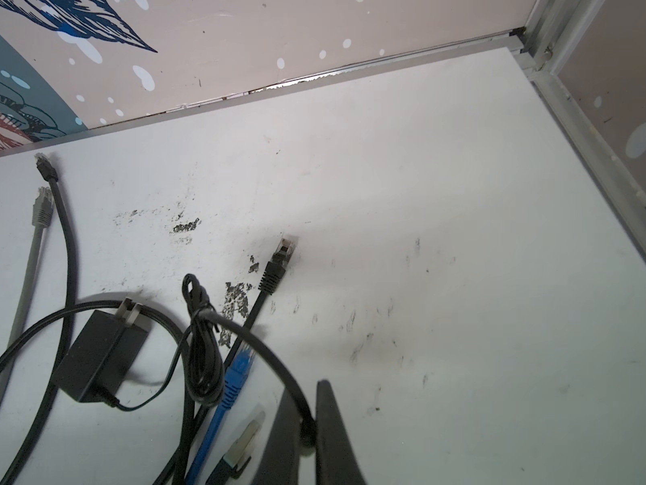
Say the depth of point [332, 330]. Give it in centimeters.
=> approx. 19.5 cm
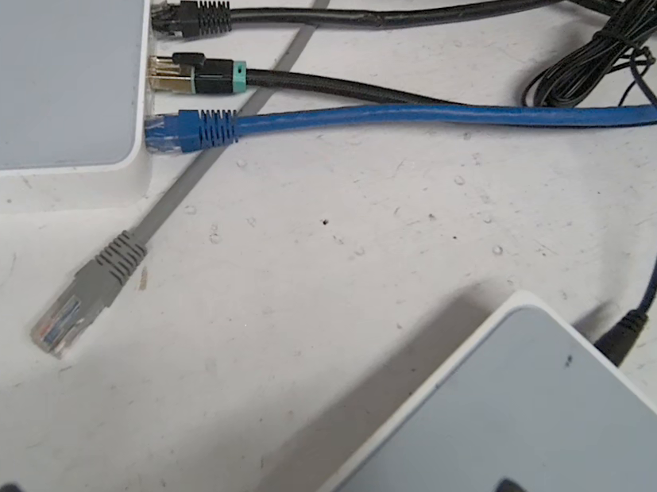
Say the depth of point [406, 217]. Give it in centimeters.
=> approx. 20.4 cm
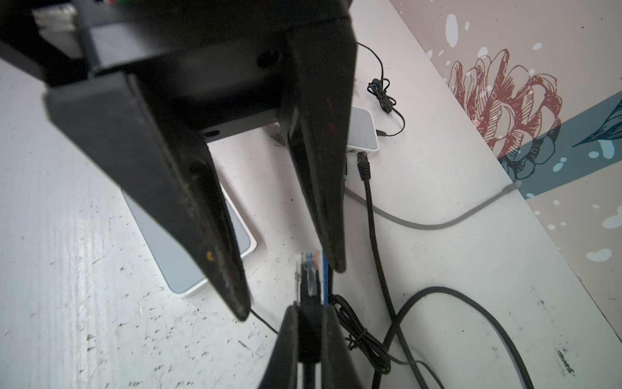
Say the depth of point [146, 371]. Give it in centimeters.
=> approx. 15.1 cm
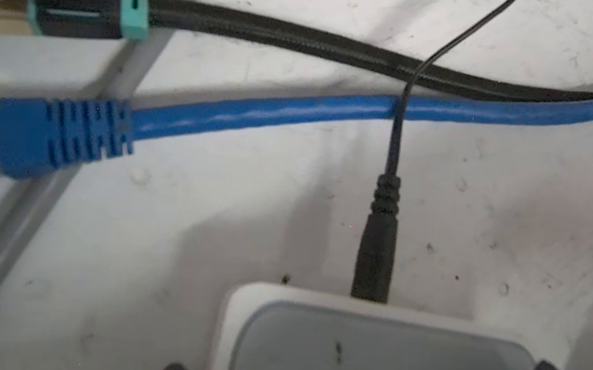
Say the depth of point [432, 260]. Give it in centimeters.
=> approx. 12.7 cm
